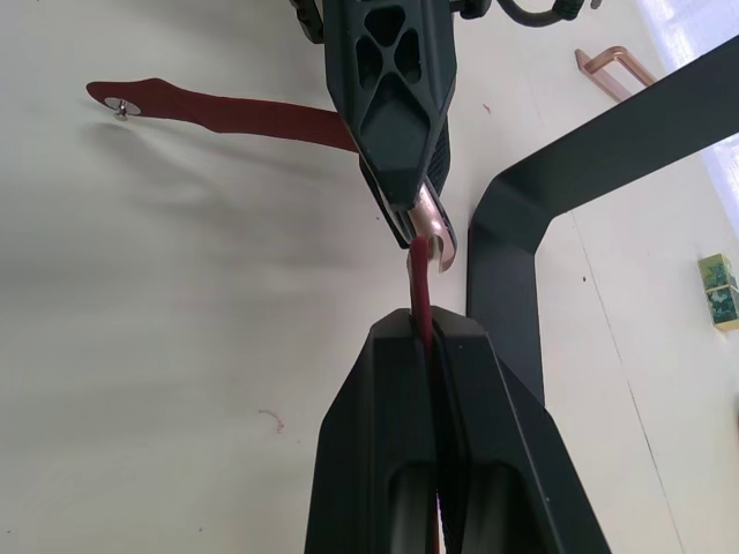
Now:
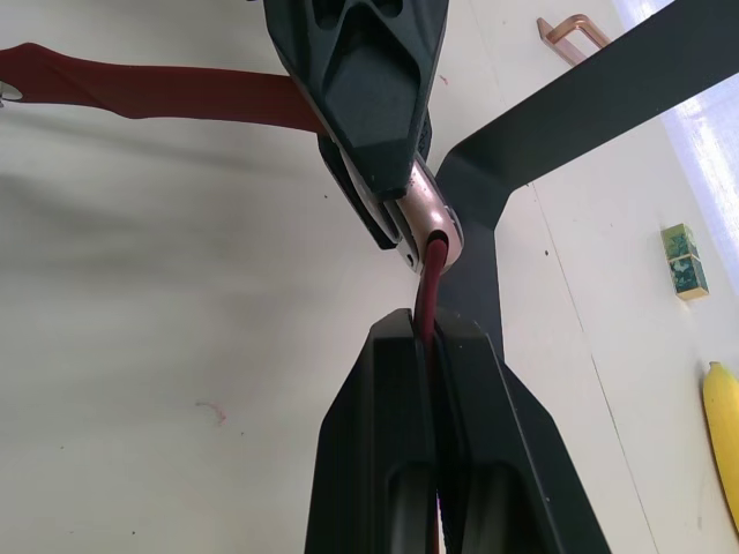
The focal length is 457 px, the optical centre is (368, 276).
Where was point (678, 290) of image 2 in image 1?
[715, 320]
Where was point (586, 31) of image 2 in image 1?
[623, 62]
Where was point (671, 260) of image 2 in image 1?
[708, 290]
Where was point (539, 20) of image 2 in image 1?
[577, 51]
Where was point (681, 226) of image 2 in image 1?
[719, 256]
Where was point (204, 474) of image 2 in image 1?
[265, 479]
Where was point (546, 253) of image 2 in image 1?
[584, 279]
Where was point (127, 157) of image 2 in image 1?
[203, 179]
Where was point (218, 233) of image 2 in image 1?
[281, 251]
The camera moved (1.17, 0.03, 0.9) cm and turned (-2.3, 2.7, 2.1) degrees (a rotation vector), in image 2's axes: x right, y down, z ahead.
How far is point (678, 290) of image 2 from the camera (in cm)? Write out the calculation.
Match in image 1: (715, 320)
Lens distortion: small
Corrected for the turn = (715, 320) rotated by (2.3, -2.7, -2.1) degrees = (682, 288)
Disparity in x = 682 − 678 = 4 px, too small to triangulate
Depth ≈ 43.2 cm
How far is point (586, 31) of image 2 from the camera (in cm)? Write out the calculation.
Match in image 1: (623, 62)
Lens distortion: small
Corrected for the turn = (623, 62) rotated by (2.3, -2.7, -2.1) degrees = (592, 36)
Disparity in x = 592 − 586 = 6 px, too small to triangulate
Depth ≈ 41.5 cm
